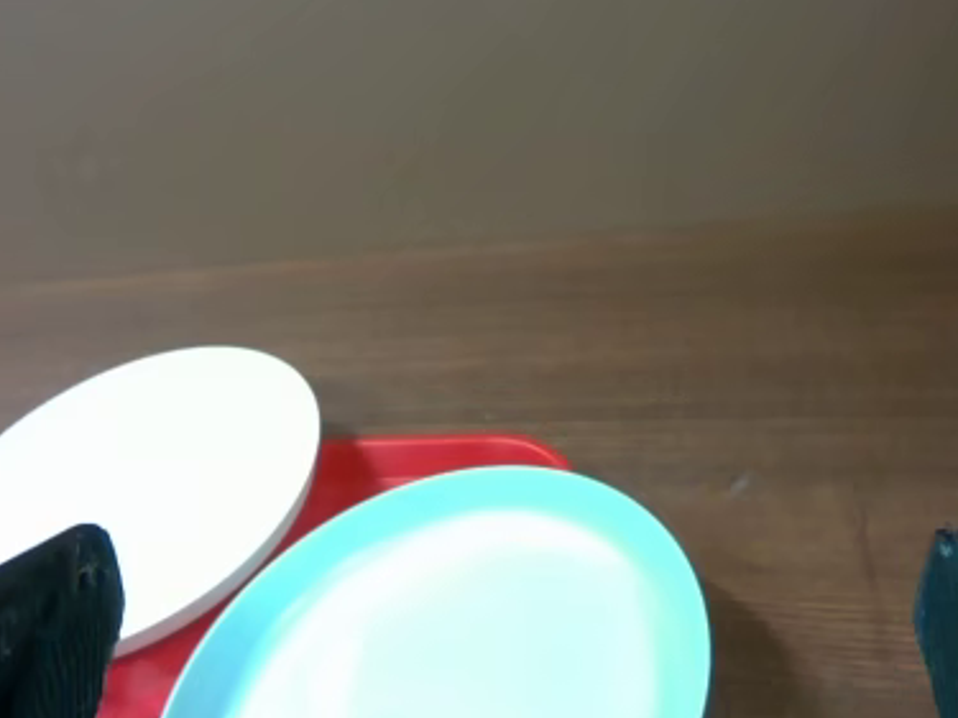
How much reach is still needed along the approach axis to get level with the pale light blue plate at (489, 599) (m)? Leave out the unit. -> 0.163
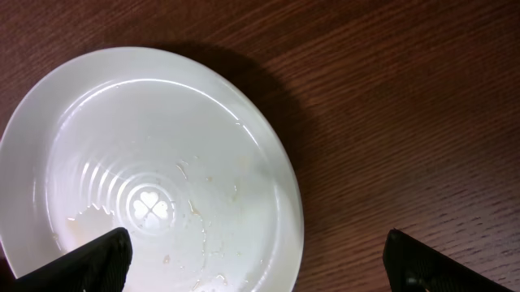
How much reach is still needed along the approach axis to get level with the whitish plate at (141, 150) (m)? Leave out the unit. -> 0.066
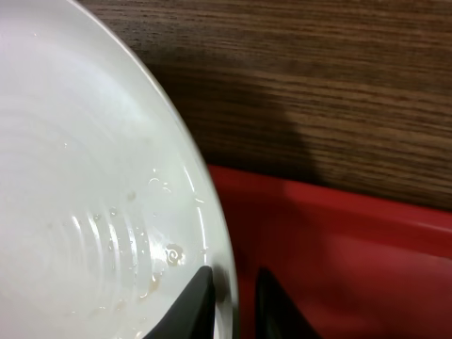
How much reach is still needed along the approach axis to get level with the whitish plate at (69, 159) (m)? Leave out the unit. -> 0.027
